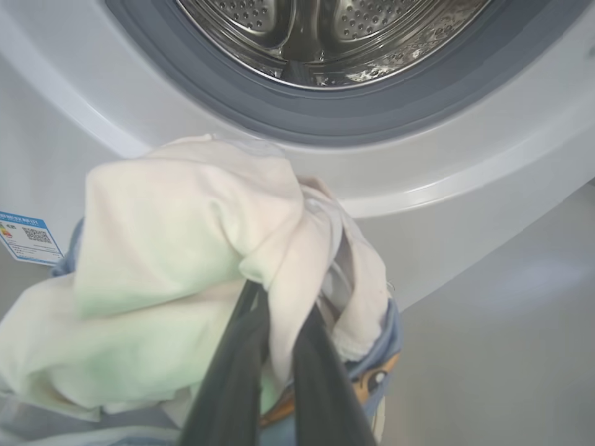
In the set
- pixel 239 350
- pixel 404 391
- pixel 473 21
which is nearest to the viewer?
pixel 239 350

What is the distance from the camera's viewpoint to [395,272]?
0.415 metres

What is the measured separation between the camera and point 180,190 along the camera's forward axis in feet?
0.284

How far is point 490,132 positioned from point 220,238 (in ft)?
0.898

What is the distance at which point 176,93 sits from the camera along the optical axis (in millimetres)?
227

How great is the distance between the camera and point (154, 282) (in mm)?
87

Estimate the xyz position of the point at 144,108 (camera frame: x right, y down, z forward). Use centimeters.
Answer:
(-12.2, -9.1, 23.4)

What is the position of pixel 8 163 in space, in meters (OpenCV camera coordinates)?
(-0.251, -0.051, 0.244)

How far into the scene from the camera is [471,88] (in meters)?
0.233

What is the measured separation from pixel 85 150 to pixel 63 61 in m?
0.068

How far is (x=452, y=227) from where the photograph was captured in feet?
1.113

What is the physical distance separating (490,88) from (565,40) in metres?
0.054

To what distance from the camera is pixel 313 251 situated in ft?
0.287

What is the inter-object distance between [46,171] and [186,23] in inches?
6.97

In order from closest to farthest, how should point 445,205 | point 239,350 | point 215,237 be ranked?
point 239,350
point 215,237
point 445,205

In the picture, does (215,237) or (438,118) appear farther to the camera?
(438,118)

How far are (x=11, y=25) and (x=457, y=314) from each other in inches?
28.54

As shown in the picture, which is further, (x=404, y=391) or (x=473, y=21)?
(x=404, y=391)

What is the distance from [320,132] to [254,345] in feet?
0.726

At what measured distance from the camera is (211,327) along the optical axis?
0.087 metres

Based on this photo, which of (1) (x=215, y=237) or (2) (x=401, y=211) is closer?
(1) (x=215, y=237)

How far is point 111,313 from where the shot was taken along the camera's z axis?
9.0 cm

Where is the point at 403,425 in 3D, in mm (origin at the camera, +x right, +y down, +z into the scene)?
(151, 289, 439)
